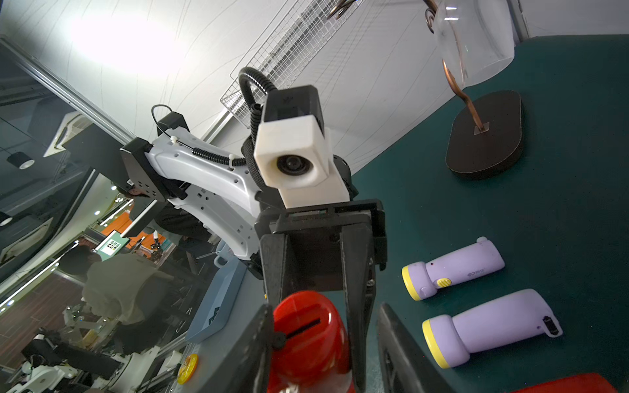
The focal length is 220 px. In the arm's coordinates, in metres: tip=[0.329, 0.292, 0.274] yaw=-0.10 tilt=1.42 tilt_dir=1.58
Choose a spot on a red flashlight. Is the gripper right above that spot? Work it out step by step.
Red flashlight: at (311, 364)
Spot straight below the gripper: (327, 321)
Gap right in the image ~ -0.009 m
Gap up in the image ~ -0.013 m
Image right, in the arm's axes = (cos(yaw), sin(yaw)) = (cos(-0.10), sin(-0.10)) = (0.995, -0.100)
Image up, in the arm's axes = (-sin(yaw), cos(yaw)) = (0.100, 0.995)
Move = gap right * image right + gap up * image up = -0.009 * (0.995, -0.100) + (-0.013) * (0.100, 0.995) = (-0.010, -0.012) m
New position = tip + move = (0.329, 0.292) + (-0.010, -0.012) = (0.319, 0.280) m
Distance to move = sqrt((-0.010)**2 + (-0.012)**2) = 0.016 m
Lined up (within 0.02 m)? 0.016 < 0.02, so yes
